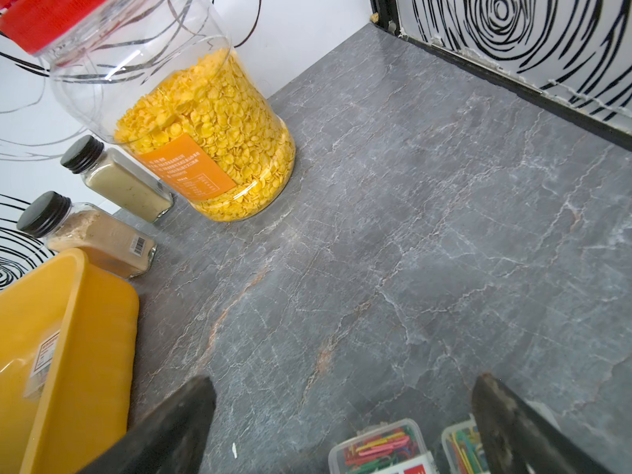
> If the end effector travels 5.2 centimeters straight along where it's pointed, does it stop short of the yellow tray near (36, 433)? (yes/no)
No
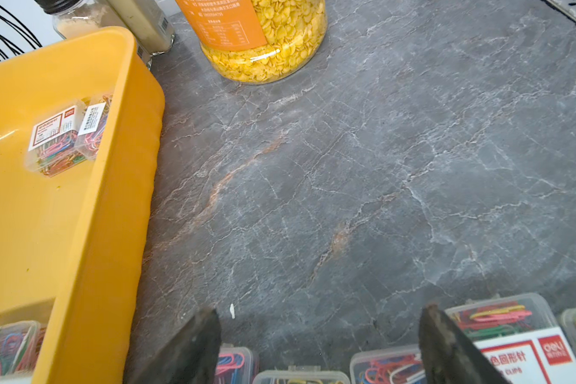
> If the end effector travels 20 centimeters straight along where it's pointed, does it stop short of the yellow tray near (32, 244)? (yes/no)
No
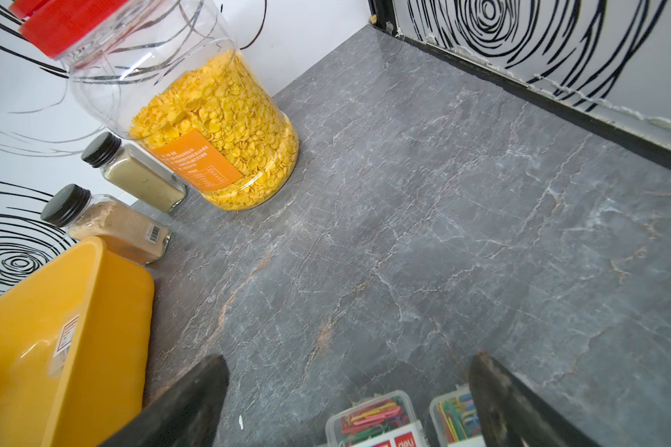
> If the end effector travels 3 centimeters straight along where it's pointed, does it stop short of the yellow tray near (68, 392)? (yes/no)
Yes
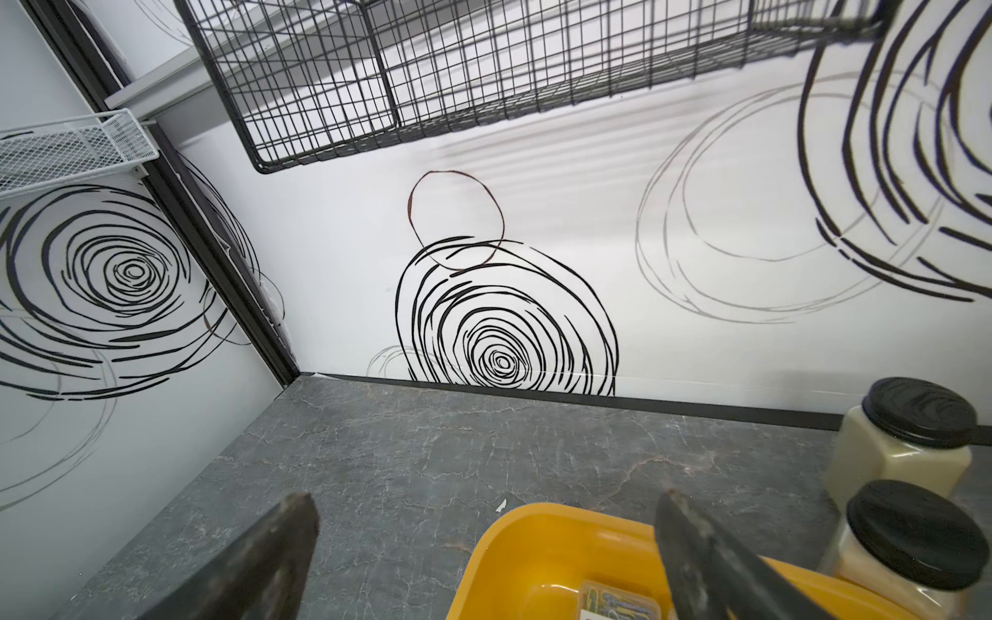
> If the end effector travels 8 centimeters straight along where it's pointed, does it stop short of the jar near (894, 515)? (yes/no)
No
